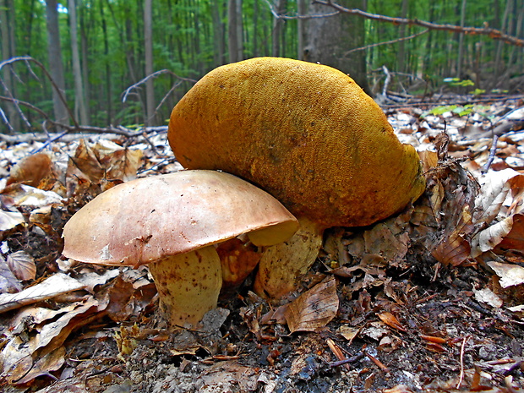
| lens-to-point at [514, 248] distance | 0.226 meters |
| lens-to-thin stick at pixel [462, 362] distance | 0.174 meters |
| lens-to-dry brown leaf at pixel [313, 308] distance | 0.220 meters |
